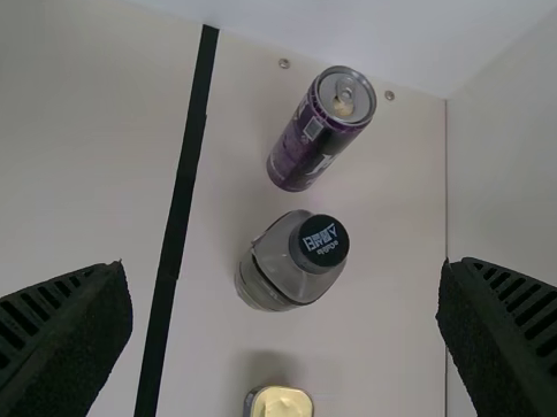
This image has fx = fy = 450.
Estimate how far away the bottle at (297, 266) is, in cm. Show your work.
Actual size ≈ 6.4 cm
Opposite edges: (265, 232), (322, 294)
Apparent size = √((322 − 265)² + (294 − 232)²) = 84 px
Depth = focal length × actual size ÷ apparent size = 450 × 6.4 ÷ 84 = 34.3 cm
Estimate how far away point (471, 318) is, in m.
0.091
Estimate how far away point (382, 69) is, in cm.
56.2
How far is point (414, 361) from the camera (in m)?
0.497
